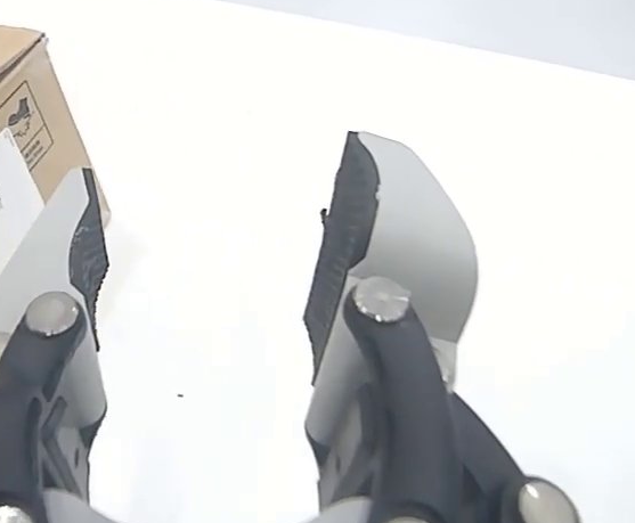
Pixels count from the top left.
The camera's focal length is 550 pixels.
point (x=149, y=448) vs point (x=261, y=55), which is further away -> point (x=261, y=55)
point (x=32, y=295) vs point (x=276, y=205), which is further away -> point (x=276, y=205)
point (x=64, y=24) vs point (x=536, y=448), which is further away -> point (x=64, y=24)
